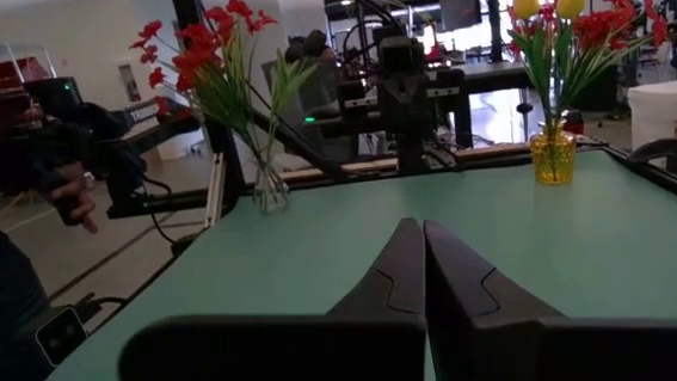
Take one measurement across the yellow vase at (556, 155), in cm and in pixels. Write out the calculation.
Real size ≈ 6.4 cm
Endpoints: (533, 155), (574, 155)
Size in pixels = 574 - 533 = 41 px
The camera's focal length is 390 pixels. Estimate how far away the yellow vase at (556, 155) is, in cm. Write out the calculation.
Distance = focal length · real size / size in pixels = 390 · 6.4 / 41 = 60.9 cm
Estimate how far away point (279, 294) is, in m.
0.44
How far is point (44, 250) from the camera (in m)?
2.98
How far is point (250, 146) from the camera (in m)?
0.68
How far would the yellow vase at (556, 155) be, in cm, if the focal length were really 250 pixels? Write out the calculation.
Distance = focal length · real size / size in pixels = 250 · 6.4 / 41 = 39.0 cm
